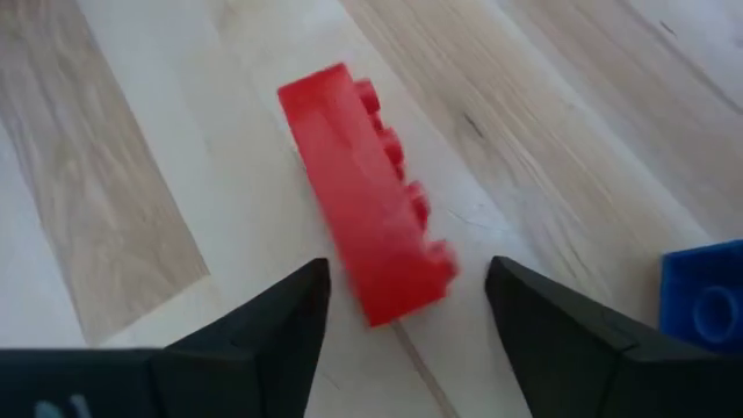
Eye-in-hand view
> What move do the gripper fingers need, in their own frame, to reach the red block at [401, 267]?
Left by 0.5 centimeters, up by 1.4 centimeters, back by 2.1 centimeters
